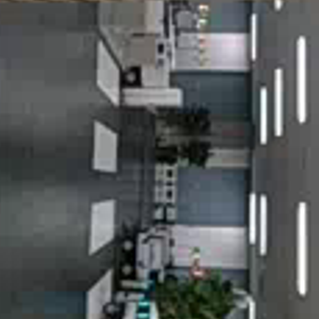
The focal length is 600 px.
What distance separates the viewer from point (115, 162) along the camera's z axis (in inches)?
332.81

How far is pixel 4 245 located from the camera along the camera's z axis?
377.9cm

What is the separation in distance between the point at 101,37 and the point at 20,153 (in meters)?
3.396

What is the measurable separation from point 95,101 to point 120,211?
2.928 metres

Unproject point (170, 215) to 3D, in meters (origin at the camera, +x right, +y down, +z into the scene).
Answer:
(0.213, 1.122, 12.800)

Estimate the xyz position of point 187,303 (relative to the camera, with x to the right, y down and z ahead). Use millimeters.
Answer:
(396, 2114, 9283)

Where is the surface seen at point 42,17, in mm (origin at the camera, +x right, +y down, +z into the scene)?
(-874, -1059, 4388)

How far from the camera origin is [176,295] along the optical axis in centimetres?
937.4

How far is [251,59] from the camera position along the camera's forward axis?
40.627 ft

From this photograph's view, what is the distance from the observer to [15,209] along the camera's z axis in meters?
3.958

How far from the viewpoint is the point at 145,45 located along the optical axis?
8.801 metres

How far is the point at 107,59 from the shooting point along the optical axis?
24.602 feet

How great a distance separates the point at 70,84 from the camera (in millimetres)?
5434

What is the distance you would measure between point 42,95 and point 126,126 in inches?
200.35

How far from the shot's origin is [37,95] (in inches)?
172.35
